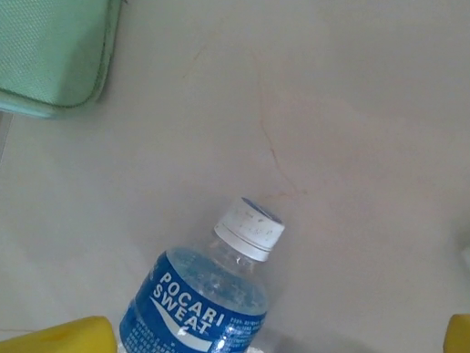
[request] Does the blue-label bottle near (199, 321) sit on the left-hand side of the gripper in this picture? (Y/N)
[reply] Y.
[request] How far does the camera sit from the blue-label bottle near (199, 321)? Measure in cm.
[reply] 15.7
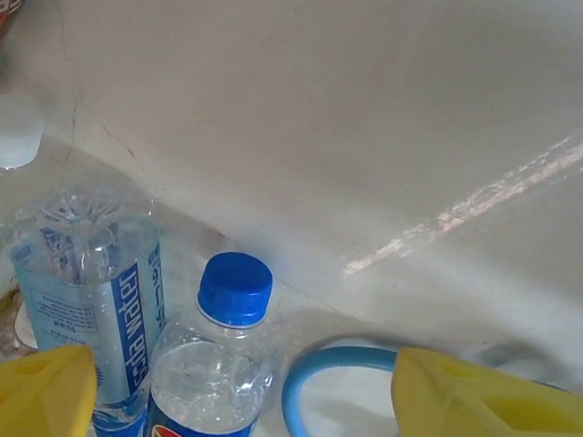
[request] Does the white cap near (3, 132) sit on the left-hand side of the gripper in this picture? (Y/N)
[reply] Y.
[request] How far does the camera sit from the white cap near (3, 132)? Measure in cm.
[reply] 18.6
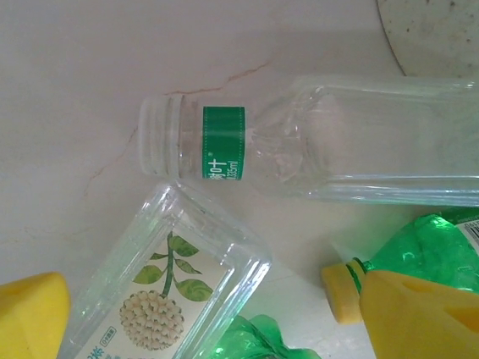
[request] Does the flower label near (166, 301) sit on the left-hand side of the gripper in this picture? (Y/N)
[reply] Y.
[request] How far does the camera sit from the flower label near (166, 301)? Measure in cm.
[reply] 12.2
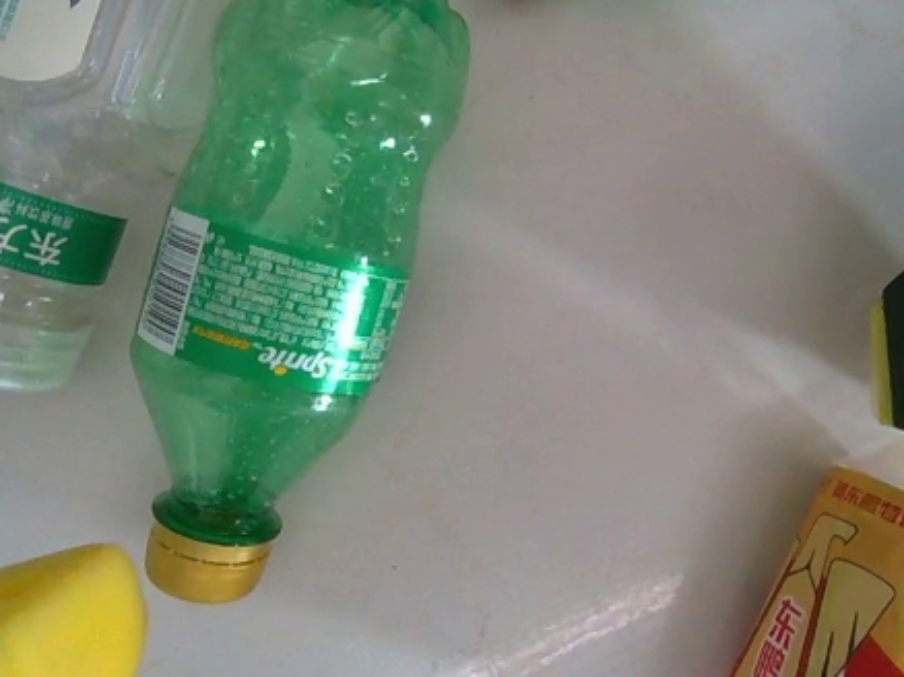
[request] Does the yellow cap near (209, 566) sit on the left-hand side of the gripper in this picture? (Y/N)
[reply] Y.
[request] How far does the camera sit from the yellow cap near (209, 566)? Measure in cm.
[reply] 19.5
